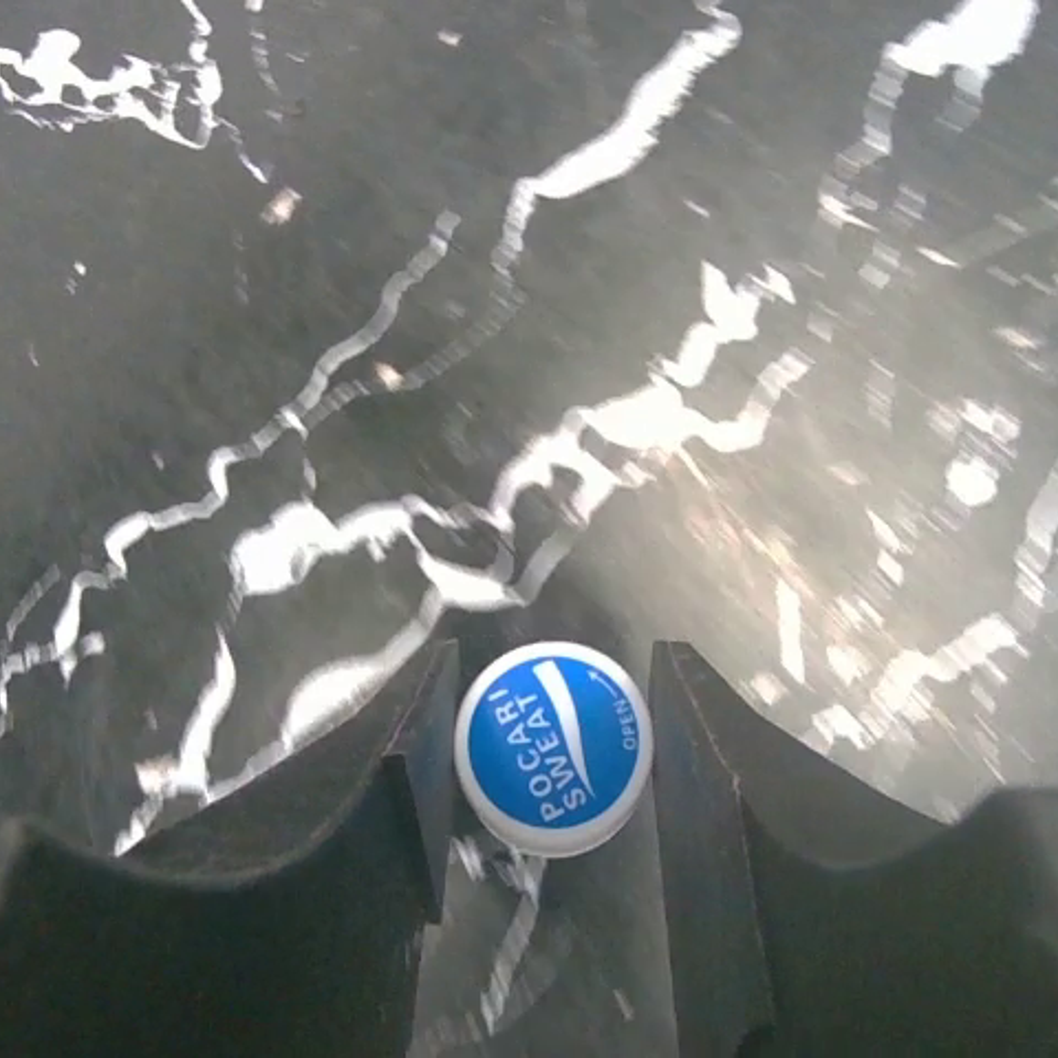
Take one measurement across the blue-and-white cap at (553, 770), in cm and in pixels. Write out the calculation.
Real span ≈ 2.9 cm
Edge pixels: (553, 642), (553, 856)
Span in pixels = 856 - 642 = 214 px
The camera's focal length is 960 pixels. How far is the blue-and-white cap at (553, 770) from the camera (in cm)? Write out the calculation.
Depth = focal length · real span / span in pixels = 960 · 2.9 / 214 = 13.0 cm
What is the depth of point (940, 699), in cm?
18.4
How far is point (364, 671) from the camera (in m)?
0.181
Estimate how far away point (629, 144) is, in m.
0.178
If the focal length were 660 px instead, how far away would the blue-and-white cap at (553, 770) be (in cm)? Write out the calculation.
Depth = focal length · real span / span in pixels = 660 · 2.9 / 214 = 8.9 cm
